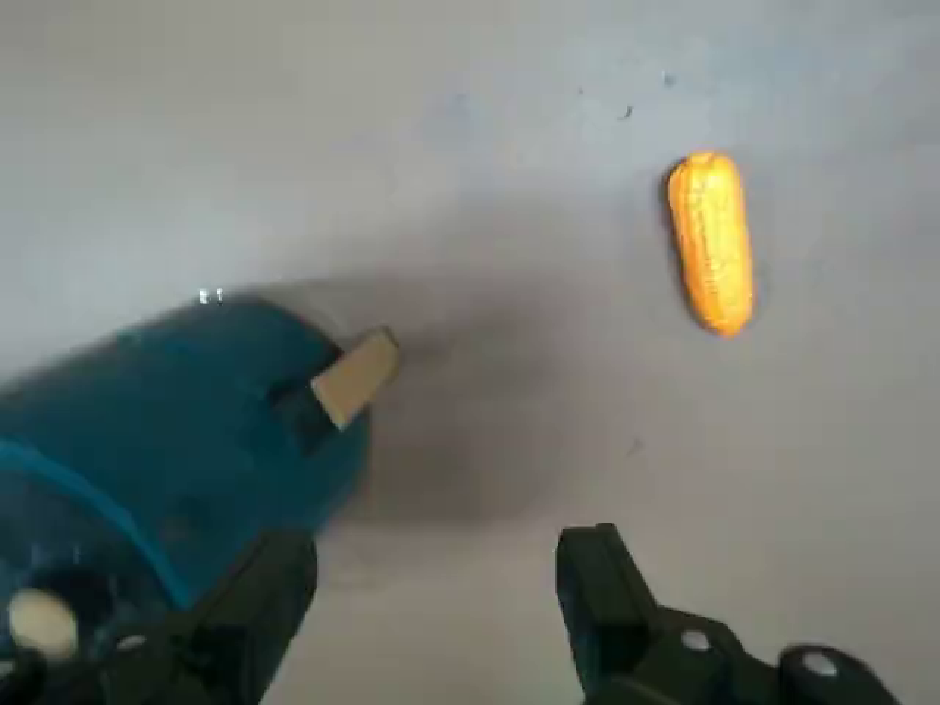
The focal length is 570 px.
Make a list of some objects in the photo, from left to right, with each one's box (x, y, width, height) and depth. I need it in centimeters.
1. blue plastic container: [0, 300, 367, 321]; 28.3 cm
2. yellow toy corn: [668, 153, 85, 183]; 37.9 cm

